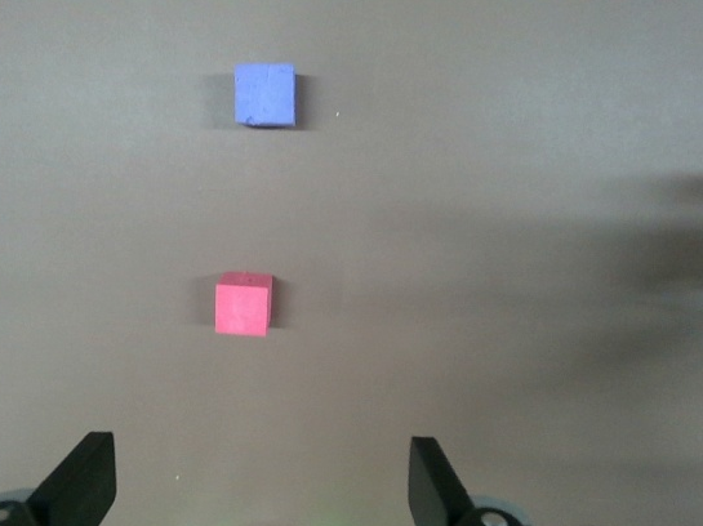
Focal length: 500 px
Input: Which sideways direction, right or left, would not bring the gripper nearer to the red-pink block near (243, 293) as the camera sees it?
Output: right
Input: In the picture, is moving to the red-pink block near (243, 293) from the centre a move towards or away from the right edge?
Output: away from
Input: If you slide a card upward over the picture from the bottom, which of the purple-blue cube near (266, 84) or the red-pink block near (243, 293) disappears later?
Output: the purple-blue cube
